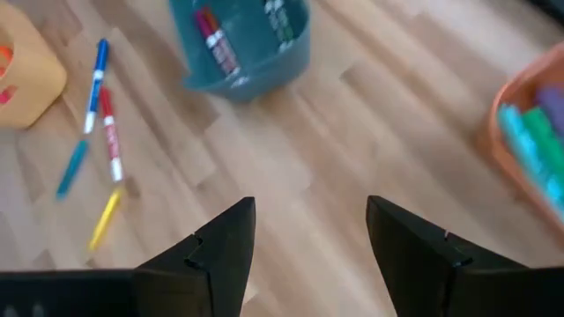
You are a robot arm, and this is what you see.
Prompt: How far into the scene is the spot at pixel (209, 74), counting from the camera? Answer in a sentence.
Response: In camera coordinates, the spot at pixel (209, 74) has a depth of 14.1 inches.

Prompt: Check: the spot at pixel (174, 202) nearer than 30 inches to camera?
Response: yes

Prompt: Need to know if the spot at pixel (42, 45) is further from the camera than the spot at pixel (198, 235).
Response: yes

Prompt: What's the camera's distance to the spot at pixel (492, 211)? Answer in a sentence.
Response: In camera coordinates, the spot at pixel (492, 211) has a depth of 10.6 inches.

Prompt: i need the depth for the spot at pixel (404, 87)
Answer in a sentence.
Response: The camera's distance to the spot at pixel (404, 87) comes out to 12.0 inches.

